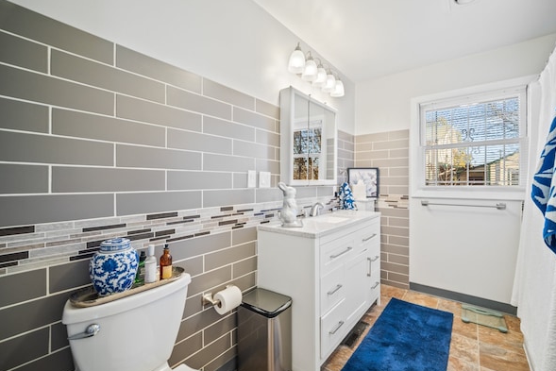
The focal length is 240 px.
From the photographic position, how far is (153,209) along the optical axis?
119 centimetres

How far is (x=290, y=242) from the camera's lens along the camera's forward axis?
59.1 inches

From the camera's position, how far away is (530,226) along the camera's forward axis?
1.62 meters

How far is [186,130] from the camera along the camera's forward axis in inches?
51.6

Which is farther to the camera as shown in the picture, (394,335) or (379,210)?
(379,210)

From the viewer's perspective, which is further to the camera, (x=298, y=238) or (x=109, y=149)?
(x=298, y=238)

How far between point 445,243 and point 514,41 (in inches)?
75.2

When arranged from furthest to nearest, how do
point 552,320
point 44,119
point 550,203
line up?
point 552,320
point 44,119
point 550,203

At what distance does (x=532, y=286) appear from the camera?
4.94 feet

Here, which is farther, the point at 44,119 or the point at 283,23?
the point at 283,23

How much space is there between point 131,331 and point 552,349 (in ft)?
6.03

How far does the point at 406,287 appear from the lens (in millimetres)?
2650

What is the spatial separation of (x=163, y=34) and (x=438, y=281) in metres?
3.07

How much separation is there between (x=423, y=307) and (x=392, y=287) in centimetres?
45

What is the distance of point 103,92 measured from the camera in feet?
3.38

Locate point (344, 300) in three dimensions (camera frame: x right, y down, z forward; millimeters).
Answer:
(464, 801, 1686)

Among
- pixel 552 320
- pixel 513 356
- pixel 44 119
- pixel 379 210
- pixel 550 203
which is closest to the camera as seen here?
pixel 550 203

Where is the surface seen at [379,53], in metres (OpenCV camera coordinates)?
(0.99, -1.27, 2.32)

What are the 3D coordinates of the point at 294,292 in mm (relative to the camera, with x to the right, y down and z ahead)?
(107, 646, 1480)

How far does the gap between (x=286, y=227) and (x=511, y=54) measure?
2.55 metres

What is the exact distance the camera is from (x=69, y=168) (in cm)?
95

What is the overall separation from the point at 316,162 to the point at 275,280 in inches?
43.5

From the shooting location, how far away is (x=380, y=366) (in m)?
1.55
